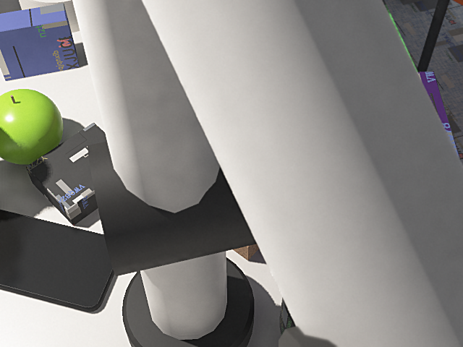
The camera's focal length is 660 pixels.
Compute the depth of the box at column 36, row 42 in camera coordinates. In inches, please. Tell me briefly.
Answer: It's 28.9 in away.
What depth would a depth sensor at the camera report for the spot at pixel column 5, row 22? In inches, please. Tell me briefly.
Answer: Around 28.3 in.
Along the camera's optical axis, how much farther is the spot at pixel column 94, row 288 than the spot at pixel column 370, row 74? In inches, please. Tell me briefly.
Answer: Around 16.8 in, I think.
